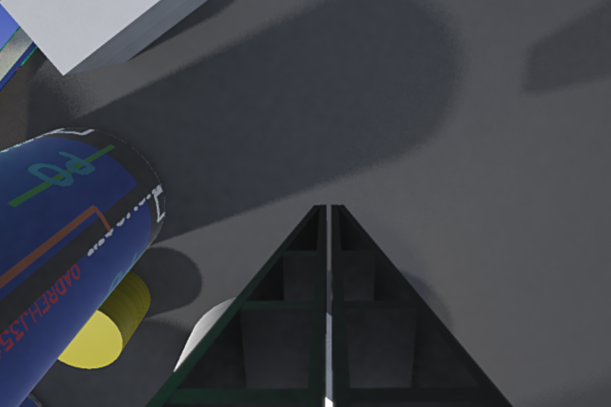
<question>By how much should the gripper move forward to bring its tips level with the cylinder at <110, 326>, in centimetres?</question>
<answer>4.9 cm.</answer>
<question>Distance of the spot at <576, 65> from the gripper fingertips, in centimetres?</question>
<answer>13.0 cm.</answer>
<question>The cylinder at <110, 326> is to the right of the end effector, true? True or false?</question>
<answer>False.</answer>
